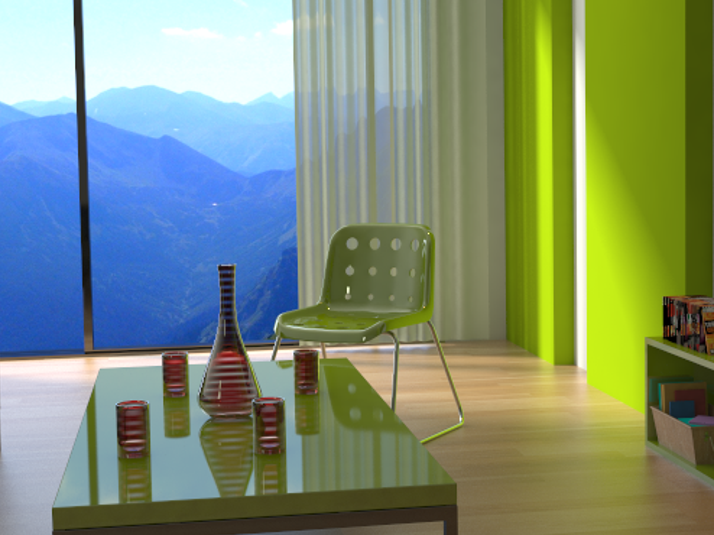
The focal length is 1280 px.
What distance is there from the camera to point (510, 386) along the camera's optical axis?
18.3 feet

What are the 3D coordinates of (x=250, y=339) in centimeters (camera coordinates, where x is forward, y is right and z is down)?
(1301, -107, 72)

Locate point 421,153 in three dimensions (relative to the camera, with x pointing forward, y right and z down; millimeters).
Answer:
(6703, 338, -595)

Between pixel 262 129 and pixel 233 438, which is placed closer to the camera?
pixel 233 438

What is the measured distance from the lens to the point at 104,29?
12582 mm

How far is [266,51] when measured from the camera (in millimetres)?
12765

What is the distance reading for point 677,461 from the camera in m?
4.16

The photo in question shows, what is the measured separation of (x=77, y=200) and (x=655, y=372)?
9.14m

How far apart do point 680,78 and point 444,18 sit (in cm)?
240

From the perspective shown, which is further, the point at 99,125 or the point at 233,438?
the point at 99,125

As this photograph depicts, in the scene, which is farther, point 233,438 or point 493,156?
point 493,156

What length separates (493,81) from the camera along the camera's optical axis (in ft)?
22.6

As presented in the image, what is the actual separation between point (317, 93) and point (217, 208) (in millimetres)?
6358

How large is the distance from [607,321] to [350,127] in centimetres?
196

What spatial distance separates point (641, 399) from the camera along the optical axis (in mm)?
4977

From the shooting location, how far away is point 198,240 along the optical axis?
12892mm

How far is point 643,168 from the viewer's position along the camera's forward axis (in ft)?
15.9

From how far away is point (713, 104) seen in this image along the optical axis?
14.6 feet

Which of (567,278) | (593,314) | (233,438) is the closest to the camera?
(233,438)

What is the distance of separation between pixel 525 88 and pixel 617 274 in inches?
62.7

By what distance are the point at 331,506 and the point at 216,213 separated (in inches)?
410

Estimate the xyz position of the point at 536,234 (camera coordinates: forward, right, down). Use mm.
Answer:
(6341, 895, -162)

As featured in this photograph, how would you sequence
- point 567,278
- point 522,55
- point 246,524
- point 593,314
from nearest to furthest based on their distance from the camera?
point 246,524 → point 593,314 → point 567,278 → point 522,55
